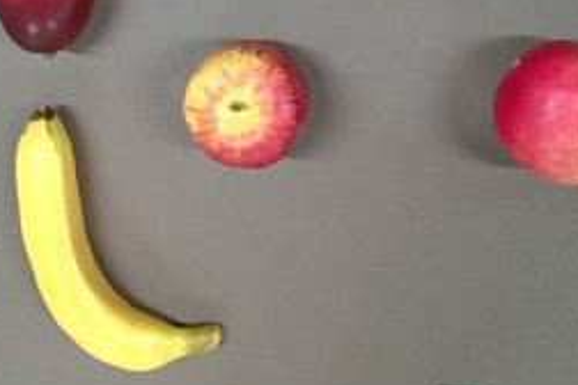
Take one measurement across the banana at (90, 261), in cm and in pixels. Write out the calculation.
Physical span ~ 16.4 cm
Edges: (14, 161), (167, 362)
Apparent span = sqrt((167 - 14)**2 + (362 - 161)**2) = 253 px
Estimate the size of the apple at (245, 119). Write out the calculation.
Physical span ~ 7.2 cm
Edges: (245, 42), (245, 168)
Apparent span = 168 - 42 = 126 px
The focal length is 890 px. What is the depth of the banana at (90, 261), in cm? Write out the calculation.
Depth = focal length * physical span / apparent span = 890 * 16.4 / 253 = 57.7 cm
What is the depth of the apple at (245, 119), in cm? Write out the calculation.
Depth = focal length * physical span / apparent span = 890 * 7.2 / 126 = 50.9 cm
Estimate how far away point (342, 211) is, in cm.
56.8
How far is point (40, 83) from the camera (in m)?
0.59
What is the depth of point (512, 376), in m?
0.57
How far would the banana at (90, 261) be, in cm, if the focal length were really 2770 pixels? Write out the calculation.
Depth = focal length * physical span / apparent span = 2770 * 16.4 / 253 = 179.6 cm
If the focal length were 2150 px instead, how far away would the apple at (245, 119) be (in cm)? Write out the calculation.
Depth = focal length * physical span / apparent span = 2150 * 7.2 / 126 = 122.9 cm
